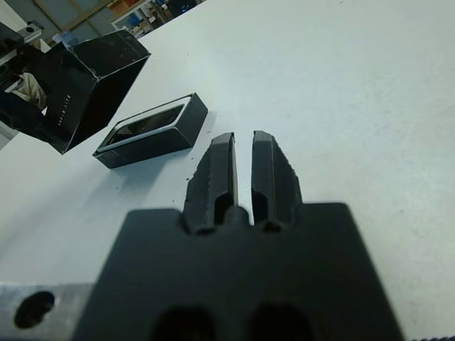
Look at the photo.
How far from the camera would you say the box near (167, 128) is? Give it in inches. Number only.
7.6

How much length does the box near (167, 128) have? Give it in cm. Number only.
11.3

